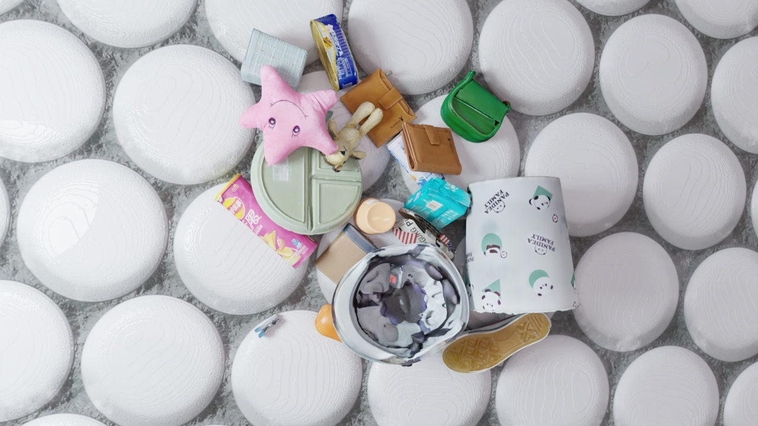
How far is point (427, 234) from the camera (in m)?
1.07
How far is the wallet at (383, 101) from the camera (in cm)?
112.7
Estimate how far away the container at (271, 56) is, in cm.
106.3
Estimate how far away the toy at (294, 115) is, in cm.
101.6
